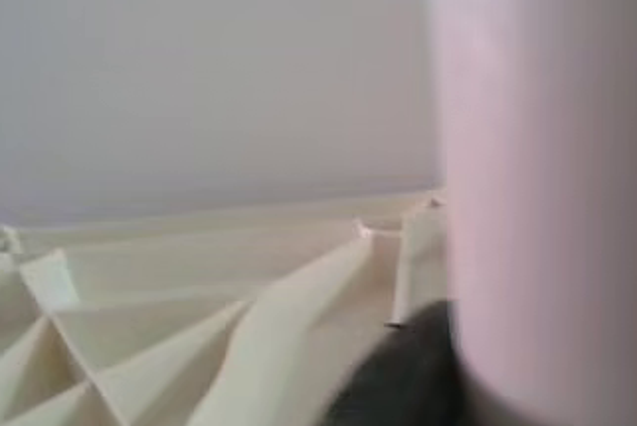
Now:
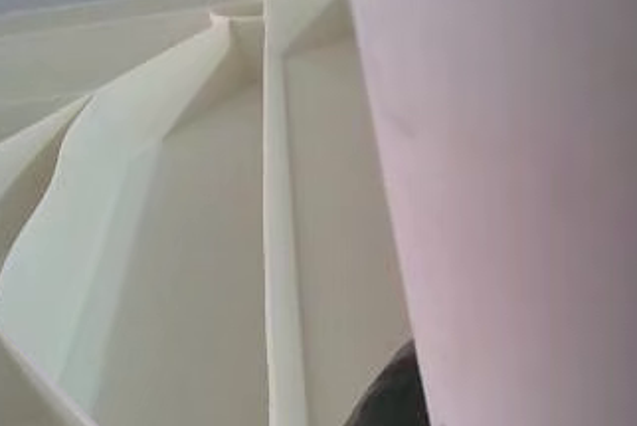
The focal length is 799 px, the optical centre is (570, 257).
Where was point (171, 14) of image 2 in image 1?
[319, 220]
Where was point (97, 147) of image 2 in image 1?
[260, 335]
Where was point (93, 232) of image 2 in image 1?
[259, 412]
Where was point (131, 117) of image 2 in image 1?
[286, 310]
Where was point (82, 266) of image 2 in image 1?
out of view
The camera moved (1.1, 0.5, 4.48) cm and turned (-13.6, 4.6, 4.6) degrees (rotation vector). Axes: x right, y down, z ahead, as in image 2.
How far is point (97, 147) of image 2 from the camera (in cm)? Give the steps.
Match in image 1: (260, 335)
Lens distortion: small
Without the rotation = (260, 335) rotated by (13.6, -4.6, -4.6) degrees = (183, 172)
Disparity in x = 183 - 97 = 86 px
Pixels from centre = 183 - 570 = -387 px
Depth = (focal length * move right - pixels from centre * move ahead) / disparity = (799 * 1.1 - (-387) * 4.48) / 86 = (878.9 - (-1733.76)) / 86 = 2612.66 / 86 = 30.4 cm
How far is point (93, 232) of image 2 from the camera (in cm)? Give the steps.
Match in image 1: (259, 412)
Lens distortion: small
Without the rotation = (259, 412) rotated by (13.6, -4.6, -4.6) degrees = (196, 250)
Disparity in x = 196 - 93 = 103 px
Pixels from centre = 196 - 570 = -374 px
Depth = (focal length * move right - pixels from centre * move ahead) / disparity = (799 * 1.1 - (-374) * 4.48) / 103 = (878.9 - (-1675.52)) / 103 = 2554.42 / 103 = 24.8 cm
